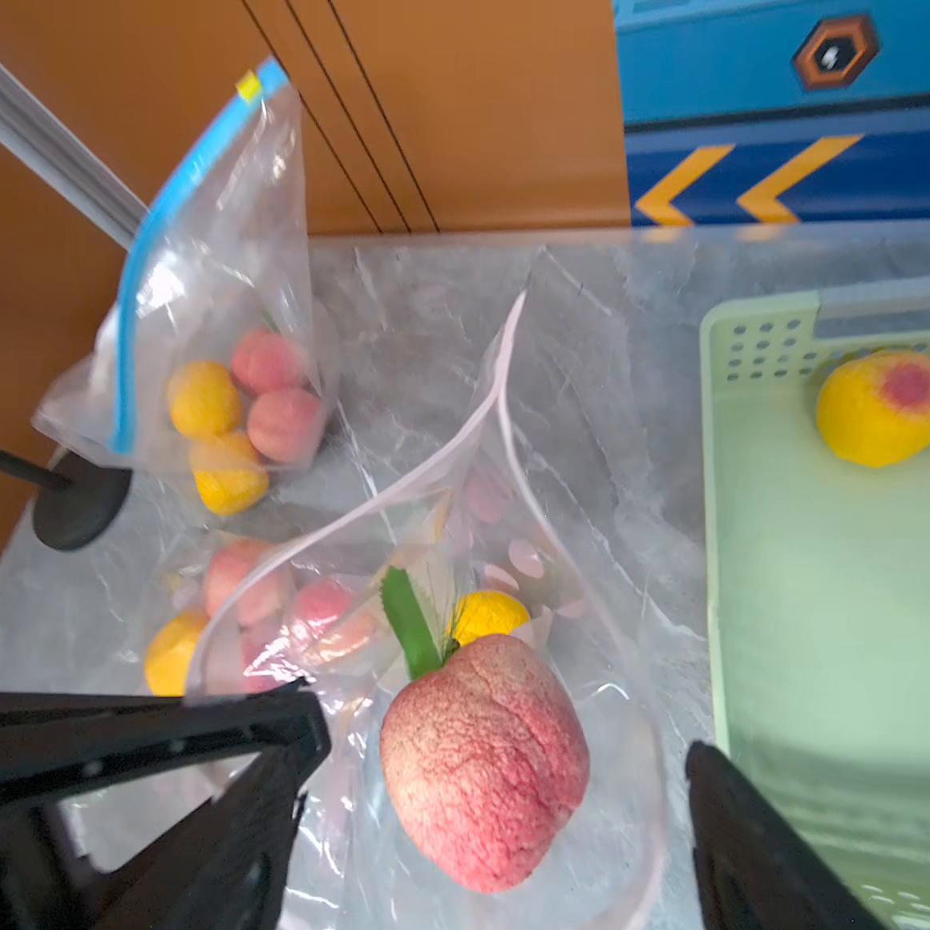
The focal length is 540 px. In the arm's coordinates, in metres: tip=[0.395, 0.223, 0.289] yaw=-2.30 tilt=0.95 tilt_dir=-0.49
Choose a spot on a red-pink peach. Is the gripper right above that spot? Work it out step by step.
Red-pink peach: pixel (487, 766)
Going straight down, the gripper lands at: (571, 765)
Error right in the picture ≈ -0.021 m
Error up in the picture ≈ 0.000 m
Picture right, in the arm's axes = (cos(yaw), sin(yaw)) = (cos(-2.30), sin(-2.30)) = (-0.666, -0.746)
Picture up, in the arm's axes = (-sin(yaw), cos(yaw)) = (0.746, -0.666)
Move = error right × picture right + error up × picture up = -0.021 × (-0.666, -0.746) + 0.000 × (0.746, -0.666) = (0.014, 0.016) m
Target = tip + move = (0.395, 0.223) + (0.014, 0.016) = (0.409, 0.239) m
Distance to move = √(0.014² + 0.016²) = 0.021 m
Lined up (within 0.02 m)? 0.021 ≥ 0.02, so no
